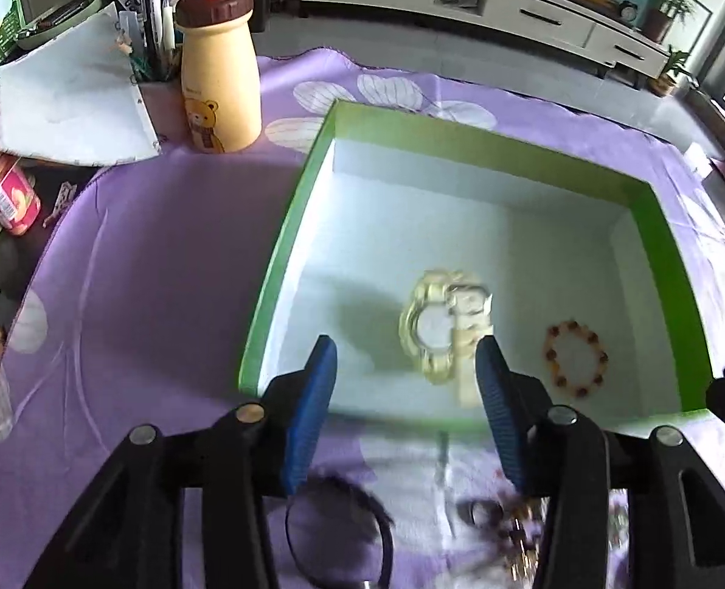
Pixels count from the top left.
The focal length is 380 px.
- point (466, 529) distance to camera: 182 mm.
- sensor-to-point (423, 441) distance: 206 mm.
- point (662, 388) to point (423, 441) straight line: 183 mm.
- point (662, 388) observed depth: 204 mm.
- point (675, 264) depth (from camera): 207 mm.
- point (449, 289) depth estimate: 183 mm.
